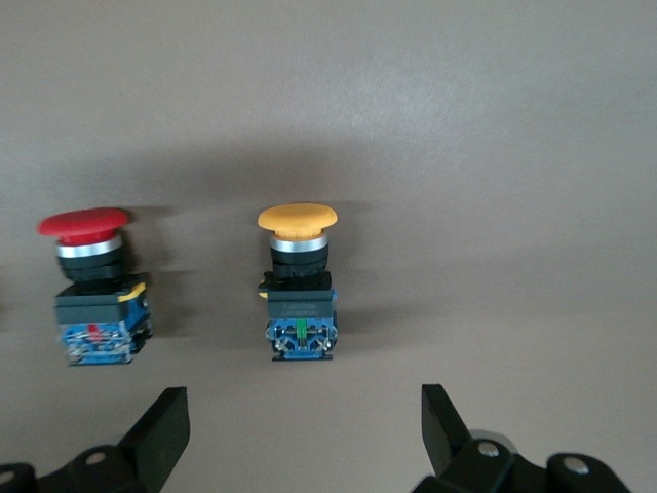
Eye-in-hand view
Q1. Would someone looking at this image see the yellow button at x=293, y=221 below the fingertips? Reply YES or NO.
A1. NO.

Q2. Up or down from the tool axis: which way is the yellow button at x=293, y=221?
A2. Up.

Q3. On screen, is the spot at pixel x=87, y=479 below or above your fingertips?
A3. Below.

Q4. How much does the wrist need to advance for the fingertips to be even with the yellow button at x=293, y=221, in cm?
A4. 3.8 centimetres.

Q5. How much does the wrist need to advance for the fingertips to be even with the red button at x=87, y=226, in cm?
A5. 3.8 centimetres.

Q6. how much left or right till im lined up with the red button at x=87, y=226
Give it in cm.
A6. 10.8 centimetres to the left.

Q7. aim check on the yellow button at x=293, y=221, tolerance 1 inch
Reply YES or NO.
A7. NO.

